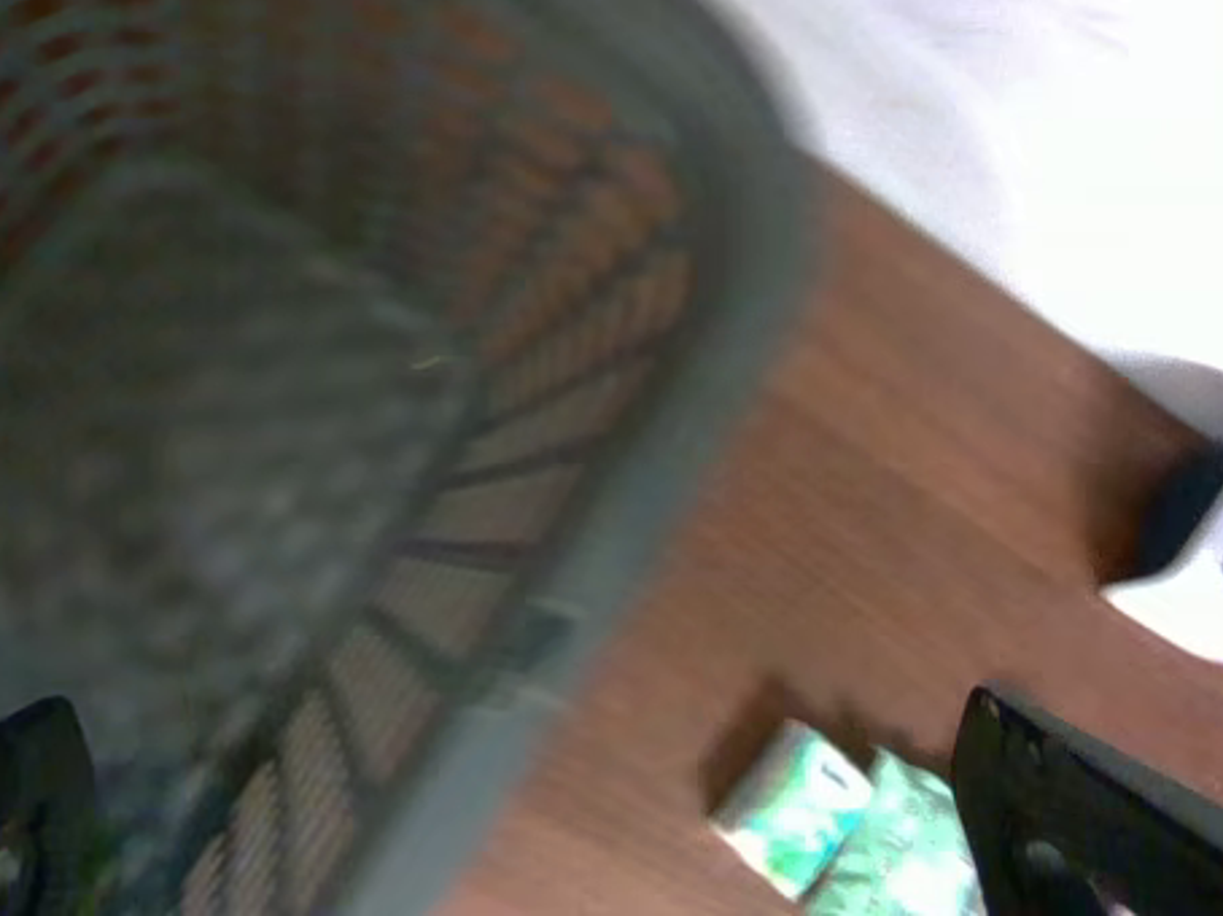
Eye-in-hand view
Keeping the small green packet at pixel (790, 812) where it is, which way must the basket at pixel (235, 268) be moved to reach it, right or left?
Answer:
right
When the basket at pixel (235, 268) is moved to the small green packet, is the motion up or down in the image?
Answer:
down
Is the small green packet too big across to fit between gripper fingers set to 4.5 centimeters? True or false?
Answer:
true
